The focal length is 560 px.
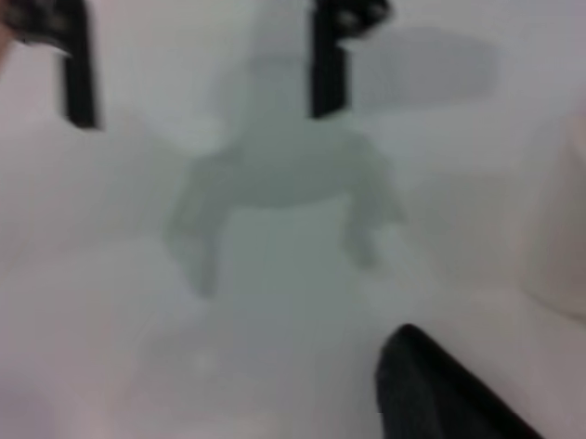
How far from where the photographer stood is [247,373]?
0.768ft

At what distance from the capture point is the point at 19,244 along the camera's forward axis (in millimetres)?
261

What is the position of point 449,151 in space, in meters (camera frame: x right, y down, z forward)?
(0.083, -0.036, 0.298)

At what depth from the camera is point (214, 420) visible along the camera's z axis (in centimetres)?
22.4

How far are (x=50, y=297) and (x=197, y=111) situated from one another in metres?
0.123

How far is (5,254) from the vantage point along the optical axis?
0.848ft

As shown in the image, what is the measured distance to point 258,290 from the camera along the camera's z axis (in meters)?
0.254

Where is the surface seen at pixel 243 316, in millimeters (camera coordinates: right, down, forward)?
(-22, 43, 247)

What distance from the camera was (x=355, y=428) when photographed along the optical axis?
8.84 inches

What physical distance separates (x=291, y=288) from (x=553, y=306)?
0.390 ft

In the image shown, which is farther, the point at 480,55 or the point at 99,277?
the point at 480,55

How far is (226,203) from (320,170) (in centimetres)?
5.2

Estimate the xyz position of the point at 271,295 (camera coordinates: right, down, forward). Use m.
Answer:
(-0.010, 0.034, 0.253)

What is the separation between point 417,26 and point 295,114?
4.12 inches

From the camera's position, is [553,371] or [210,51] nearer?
[553,371]

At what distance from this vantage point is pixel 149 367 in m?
0.234

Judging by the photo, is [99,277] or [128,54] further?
[128,54]

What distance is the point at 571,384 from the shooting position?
0.778 feet

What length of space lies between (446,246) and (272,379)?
0.104m

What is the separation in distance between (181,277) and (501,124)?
190 mm

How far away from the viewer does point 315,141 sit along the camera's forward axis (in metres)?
0.300
